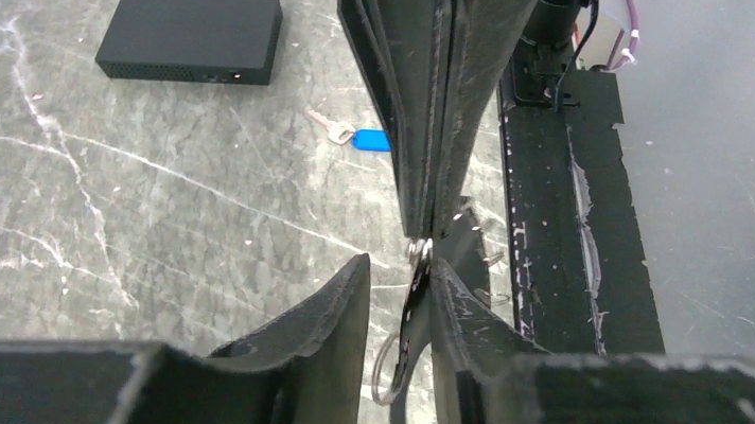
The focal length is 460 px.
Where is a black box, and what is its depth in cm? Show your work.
Position in the image: (190, 37)
Edges: (106, 32), (277, 41)
Size in the image = sqrt((277 - 106)^2 + (41 - 32)^2) = 171 px
Real size: about 16.4 cm
Distance = focal length * real size / size in the image = 460 * 16.4 / 171 = 44.1 cm
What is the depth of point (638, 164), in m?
0.44
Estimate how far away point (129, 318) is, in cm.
35.5
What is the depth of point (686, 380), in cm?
3.3
